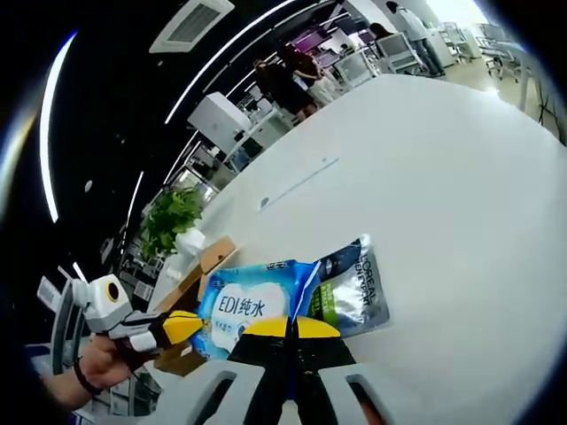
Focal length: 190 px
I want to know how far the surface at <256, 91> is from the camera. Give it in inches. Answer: Around 191.4 in.
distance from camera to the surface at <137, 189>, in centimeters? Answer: Around 418.2 cm.
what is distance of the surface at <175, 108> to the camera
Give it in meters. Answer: Around 2.952 m.
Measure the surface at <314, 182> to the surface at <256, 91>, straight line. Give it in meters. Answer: Around 6.350 m.
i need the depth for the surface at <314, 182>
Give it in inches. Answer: Around 16.4 in.
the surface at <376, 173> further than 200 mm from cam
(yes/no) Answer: Yes.
